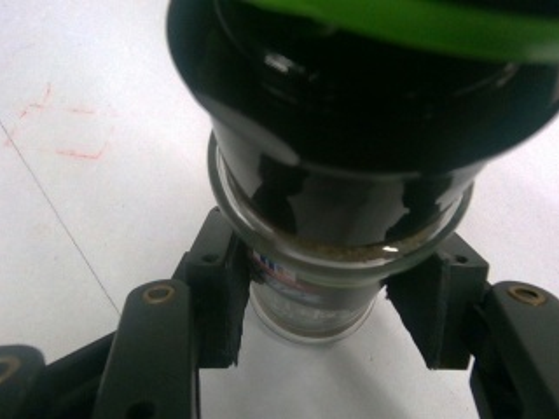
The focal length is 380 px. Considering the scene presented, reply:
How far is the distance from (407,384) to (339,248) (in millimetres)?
83

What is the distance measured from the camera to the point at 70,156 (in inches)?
6.13

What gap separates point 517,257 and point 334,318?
0.090 meters

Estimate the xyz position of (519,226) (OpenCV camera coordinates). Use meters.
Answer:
(0.089, 0.006, 0.139)

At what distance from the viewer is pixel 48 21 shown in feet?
0.637

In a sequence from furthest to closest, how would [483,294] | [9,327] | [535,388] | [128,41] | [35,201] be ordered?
[128,41] → [35,201] → [9,327] → [483,294] → [535,388]

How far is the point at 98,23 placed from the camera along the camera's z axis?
0.193 m

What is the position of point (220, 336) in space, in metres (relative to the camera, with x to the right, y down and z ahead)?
(-0.011, 0.024, 0.072)

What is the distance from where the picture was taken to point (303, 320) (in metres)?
0.083

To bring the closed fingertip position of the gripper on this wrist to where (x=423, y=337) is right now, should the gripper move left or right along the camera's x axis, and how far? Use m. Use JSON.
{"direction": "right", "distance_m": 0.019}

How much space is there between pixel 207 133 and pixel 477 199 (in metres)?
0.111

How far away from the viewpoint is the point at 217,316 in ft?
0.234

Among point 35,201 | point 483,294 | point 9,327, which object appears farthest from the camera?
point 35,201

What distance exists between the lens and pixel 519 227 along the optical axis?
0.455 ft

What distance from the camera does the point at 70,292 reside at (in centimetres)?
13.0

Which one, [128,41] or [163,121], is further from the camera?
[128,41]

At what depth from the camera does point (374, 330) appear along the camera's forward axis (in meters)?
0.123

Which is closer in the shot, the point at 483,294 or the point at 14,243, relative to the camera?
the point at 483,294

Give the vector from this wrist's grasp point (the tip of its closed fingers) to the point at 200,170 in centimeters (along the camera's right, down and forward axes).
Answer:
(-4.2, -2.2, 4.0)

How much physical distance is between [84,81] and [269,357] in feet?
0.483

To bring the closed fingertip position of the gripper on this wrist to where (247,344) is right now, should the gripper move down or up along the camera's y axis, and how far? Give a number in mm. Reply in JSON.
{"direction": "down", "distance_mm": 36}

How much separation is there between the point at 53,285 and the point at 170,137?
0.234 feet

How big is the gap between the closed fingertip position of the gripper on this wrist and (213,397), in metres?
0.059

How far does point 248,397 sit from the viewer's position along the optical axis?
11.4 cm

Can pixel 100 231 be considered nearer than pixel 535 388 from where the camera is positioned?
No

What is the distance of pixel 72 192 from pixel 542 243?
0.177m

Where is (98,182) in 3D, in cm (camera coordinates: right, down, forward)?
(-7.1, -1.1, 15.0)
